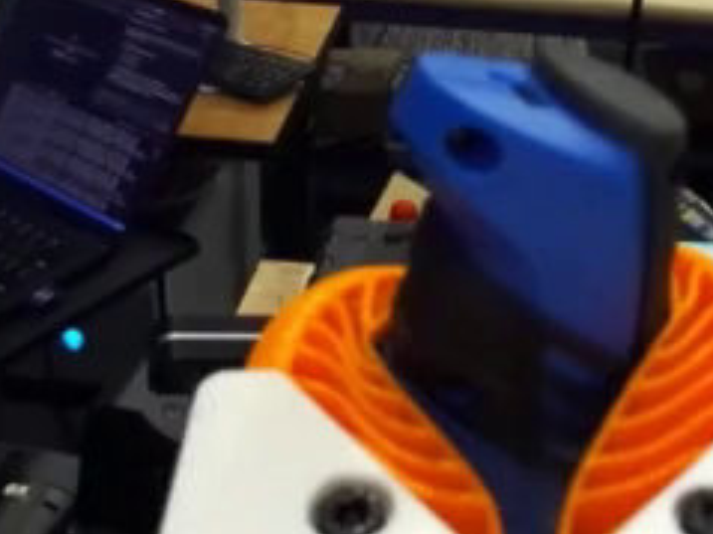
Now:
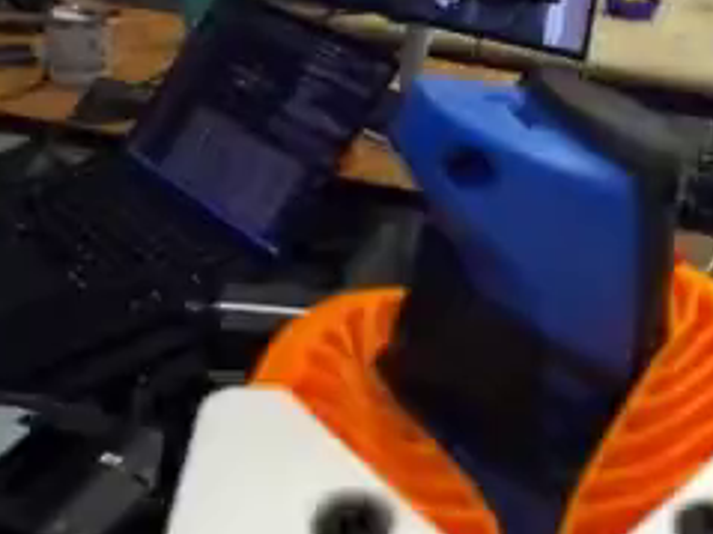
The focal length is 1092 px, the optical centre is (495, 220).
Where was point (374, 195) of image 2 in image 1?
[208, 149]
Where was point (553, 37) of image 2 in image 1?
out of view
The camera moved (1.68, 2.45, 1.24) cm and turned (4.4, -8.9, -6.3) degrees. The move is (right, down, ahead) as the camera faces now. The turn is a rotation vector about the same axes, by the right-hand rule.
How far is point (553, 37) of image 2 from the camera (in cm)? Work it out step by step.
Match in image 1: out of view, so can't triangulate
Depth ≈ 156.7 cm
